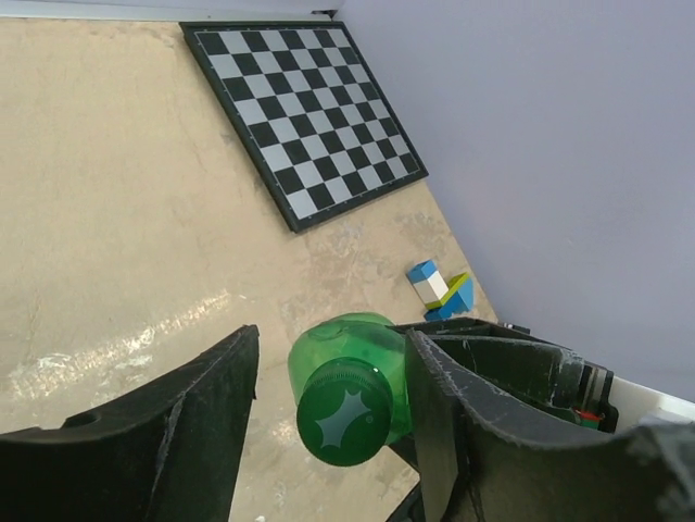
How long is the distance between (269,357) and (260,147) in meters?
0.271

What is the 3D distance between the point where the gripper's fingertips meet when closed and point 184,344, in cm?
34.7

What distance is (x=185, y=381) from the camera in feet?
0.304

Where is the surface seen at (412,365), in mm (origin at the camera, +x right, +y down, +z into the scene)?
(17, 31, 128)

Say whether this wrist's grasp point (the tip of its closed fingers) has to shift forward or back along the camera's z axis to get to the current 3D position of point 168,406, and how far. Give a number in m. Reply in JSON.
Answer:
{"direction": "back", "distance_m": 0.069}

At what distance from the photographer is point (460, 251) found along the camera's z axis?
2.528ft

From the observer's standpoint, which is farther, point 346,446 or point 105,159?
point 105,159

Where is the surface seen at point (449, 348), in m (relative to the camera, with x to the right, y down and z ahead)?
(0.044, 0.039, 0.196)

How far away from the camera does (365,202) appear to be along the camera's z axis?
2.179 ft

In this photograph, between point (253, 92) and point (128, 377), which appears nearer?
point (128, 377)

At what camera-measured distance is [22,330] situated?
0.369 meters

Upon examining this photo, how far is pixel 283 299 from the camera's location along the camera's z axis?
0.530m

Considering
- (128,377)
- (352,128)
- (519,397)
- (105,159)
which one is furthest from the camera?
(352,128)

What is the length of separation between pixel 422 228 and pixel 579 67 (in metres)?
0.321

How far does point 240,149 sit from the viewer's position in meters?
0.561

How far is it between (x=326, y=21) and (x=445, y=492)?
2.598 feet

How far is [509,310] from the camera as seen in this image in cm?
77.0

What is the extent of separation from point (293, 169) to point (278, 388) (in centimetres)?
28.8

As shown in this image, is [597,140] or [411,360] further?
[597,140]

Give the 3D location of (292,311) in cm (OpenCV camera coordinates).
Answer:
(-7.7, 5.9, 53.1)

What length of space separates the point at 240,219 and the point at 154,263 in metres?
0.120

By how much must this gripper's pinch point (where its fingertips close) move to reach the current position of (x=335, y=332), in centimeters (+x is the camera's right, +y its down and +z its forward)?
(0.0, 0.5, 3.6)

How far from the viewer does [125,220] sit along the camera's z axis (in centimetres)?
44.8

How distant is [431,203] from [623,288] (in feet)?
1.087

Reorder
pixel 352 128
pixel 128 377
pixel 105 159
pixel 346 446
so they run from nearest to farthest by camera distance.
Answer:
pixel 346 446 → pixel 128 377 → pixel 105 159 → pixel 352 128

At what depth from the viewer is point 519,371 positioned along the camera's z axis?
167 mm

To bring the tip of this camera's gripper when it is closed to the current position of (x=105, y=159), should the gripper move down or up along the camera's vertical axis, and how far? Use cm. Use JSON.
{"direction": "up", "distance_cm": 13.9}
